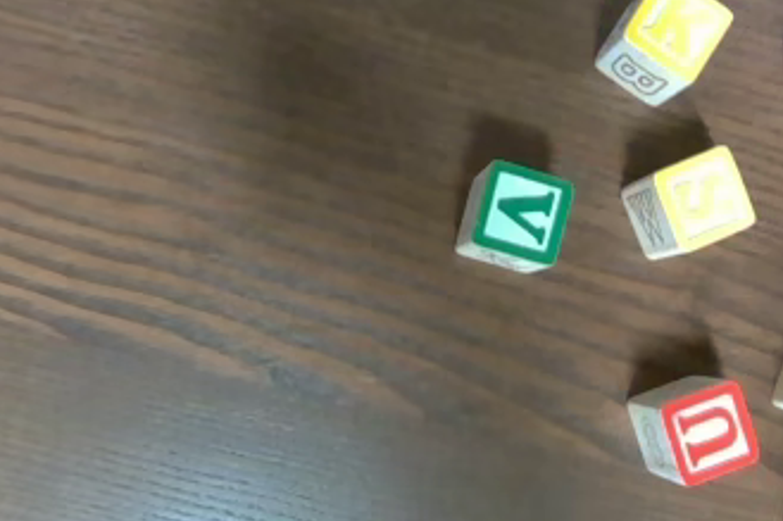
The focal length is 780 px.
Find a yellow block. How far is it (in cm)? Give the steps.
Position in the image: (681, 22)
Endpoints: (641, 1), (712, 48)
Span in the image = √((712 - 641)² + (48 - 1)²) = 85 px
Actual span ≈ 3.0 cm
Depth = focal length × actual span / span in the image = 780 × 3.0 / 85 = 27.5 cm
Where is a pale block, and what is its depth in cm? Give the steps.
Position in the image: (517, 212)
Endpoints: (502, 267), (529, 169)
Span in the image = √((529 - 502)² + (267 - 169)²) = 102 px
Actual span ≈ 3.5 cm
Depth = focal length × actual span / span in the image = 780 × 3.5 / 102 = 26.8 cm
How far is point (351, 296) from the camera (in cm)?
29.0
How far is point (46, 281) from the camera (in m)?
0.281
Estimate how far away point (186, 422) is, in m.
0.286
